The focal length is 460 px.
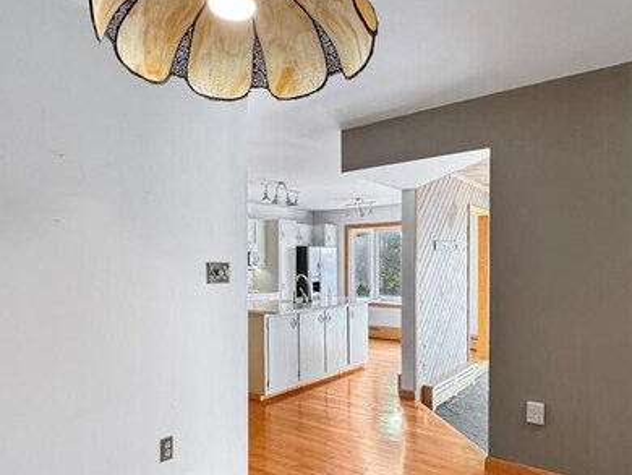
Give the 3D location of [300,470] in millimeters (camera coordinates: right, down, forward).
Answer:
(-107, 1514, 2881)

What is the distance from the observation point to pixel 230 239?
258cm

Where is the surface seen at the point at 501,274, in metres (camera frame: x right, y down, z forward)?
(1.17, 0.25, 3.02)

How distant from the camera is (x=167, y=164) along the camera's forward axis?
2261mm

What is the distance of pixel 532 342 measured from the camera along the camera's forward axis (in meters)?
2.89

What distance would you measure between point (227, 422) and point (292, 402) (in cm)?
200

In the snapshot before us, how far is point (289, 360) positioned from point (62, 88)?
346 centimetres

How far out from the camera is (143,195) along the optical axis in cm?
214

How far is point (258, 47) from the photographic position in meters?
1.26

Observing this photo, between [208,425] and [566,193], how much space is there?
244 centimetres

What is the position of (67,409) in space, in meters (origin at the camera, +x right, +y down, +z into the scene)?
(-1.03, 0.71, 1.79)

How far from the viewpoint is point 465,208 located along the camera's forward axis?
6088 millimetres

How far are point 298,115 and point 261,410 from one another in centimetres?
259

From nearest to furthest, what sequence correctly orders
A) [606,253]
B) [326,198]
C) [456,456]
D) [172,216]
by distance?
[172,216]
[606,253]
[456,456]
[326,198]

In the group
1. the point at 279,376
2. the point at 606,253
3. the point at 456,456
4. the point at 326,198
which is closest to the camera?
the point at 606,253

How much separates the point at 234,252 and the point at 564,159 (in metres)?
2.01

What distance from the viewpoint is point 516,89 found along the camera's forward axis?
305 cm

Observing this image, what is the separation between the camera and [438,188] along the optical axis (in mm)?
5183

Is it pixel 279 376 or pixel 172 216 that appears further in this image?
pixel 279 376

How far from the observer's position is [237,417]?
2.56m

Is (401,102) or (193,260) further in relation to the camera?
(401,102)

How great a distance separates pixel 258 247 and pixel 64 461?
5.93 meters

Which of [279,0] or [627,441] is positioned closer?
[279,0]
